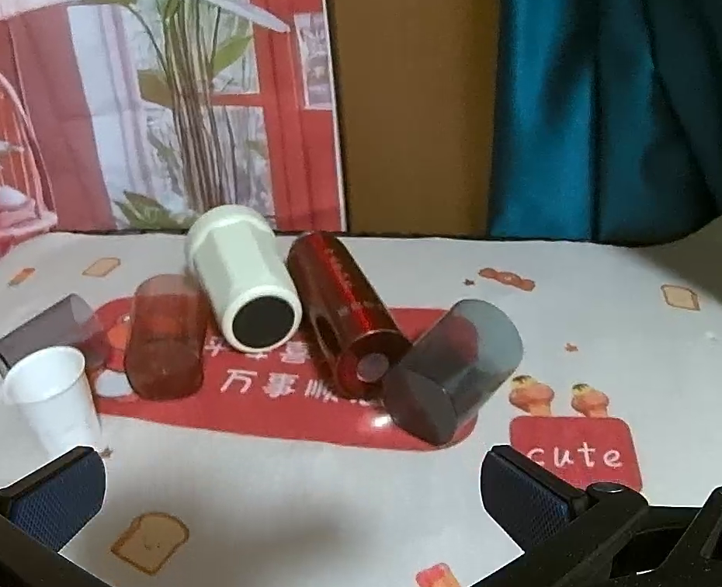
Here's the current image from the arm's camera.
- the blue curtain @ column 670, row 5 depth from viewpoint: 420 millimeters
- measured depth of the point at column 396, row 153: 786 millimeters
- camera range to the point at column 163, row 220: 930 millimeters
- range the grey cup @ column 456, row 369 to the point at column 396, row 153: 472 millimeters
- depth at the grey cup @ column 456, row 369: 383 millimeters
